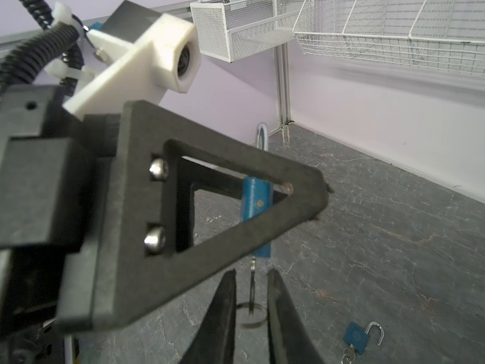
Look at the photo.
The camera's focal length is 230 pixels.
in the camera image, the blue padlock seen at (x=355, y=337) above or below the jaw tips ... Below
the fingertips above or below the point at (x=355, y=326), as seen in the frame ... Above
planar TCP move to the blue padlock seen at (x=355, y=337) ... Right by 0.145 metres; down by 0.260 metres
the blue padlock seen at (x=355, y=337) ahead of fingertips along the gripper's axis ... 0.107 metres
